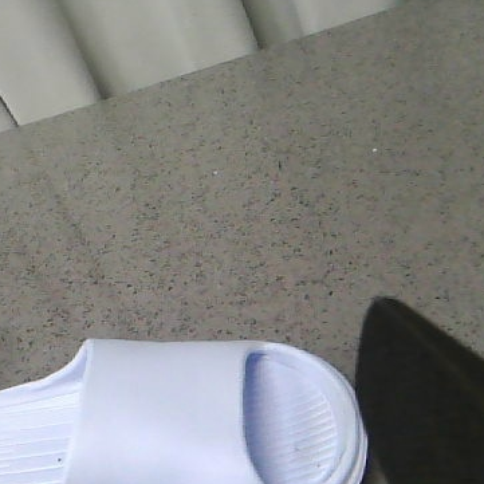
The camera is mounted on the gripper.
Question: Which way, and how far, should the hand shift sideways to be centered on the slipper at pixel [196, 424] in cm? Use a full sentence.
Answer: The lateral move that lines the hand up with the slipper at pixel [196, 424] is 1.5 cm to the right.

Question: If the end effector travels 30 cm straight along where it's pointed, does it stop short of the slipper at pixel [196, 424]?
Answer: No.

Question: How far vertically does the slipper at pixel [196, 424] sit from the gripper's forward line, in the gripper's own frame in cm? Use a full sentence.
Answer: In the wrist camera image, the vertical offset of the slipper at pixel [196, 424] from the gripper's pointing line is 13.2 cm down.

